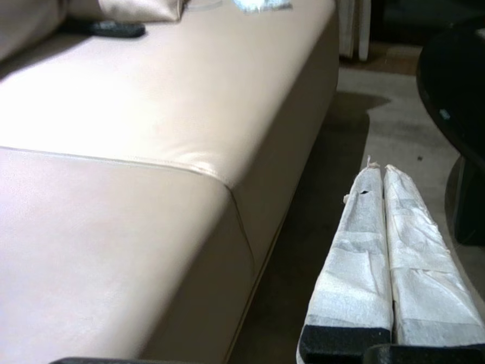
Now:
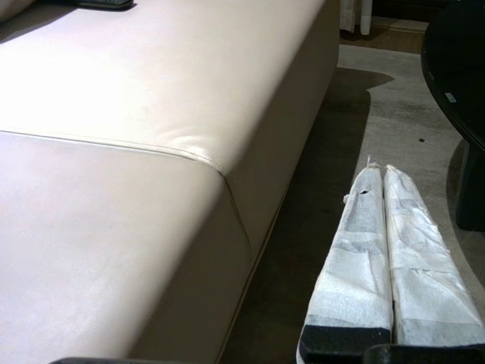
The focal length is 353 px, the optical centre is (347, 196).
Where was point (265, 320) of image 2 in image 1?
[268, 335]
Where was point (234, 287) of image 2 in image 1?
[238, 299]
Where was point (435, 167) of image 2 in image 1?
[433, 184]
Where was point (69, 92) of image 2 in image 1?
[85, 112]
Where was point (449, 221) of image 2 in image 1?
[449, 237]
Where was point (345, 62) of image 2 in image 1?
[345, 86]
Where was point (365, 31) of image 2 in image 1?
[363, 56]
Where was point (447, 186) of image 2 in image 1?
[446, 202]
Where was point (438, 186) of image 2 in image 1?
[437, 203]
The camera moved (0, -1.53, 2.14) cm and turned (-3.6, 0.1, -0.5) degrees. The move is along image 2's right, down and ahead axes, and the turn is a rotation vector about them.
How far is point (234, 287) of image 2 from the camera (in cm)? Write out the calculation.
Match in image 1: (238, 299)
Lens distortion: small
Corrected for the turn = (238, 299) rotated by (3.6, -0.1, 0.5) degrees = (238, 274)
Parallax in y = 274 - 287 = -13 px
Pixels from centre = 274 - 196 = 78 px
Depth = (focal length * move down - pixels from centre * move ahead) / parallax = (353 * (-1.53) - 78 * 2.14) / (-13) = (-540.09 - 166.92) / (-13) = -707.01 / (-13) = 54.4 cm
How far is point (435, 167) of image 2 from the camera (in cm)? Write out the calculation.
Match in image 1: (433, 184)
Lens distortion: small
Corrected for the turn = (433, 184) rotated by (3.6, -0.1, 0.5) degrees = (433, 162)
Parallax in y = 162 - 167 = -5 px, too small to triangulate
Depth: about 106.3 cm
